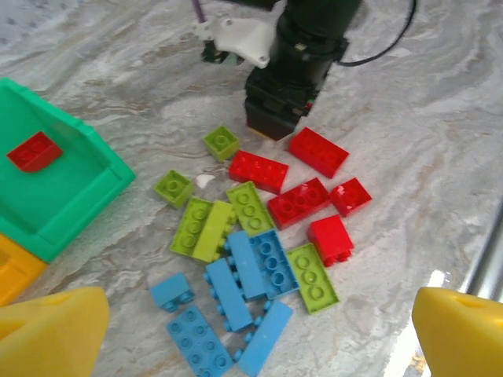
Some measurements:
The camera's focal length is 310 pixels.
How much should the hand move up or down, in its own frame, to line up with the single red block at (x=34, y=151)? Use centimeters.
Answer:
down: 4.3cm
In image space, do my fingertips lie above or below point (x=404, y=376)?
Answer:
above
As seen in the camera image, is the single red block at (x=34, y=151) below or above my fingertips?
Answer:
above
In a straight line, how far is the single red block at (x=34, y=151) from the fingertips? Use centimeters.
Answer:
38.4cm
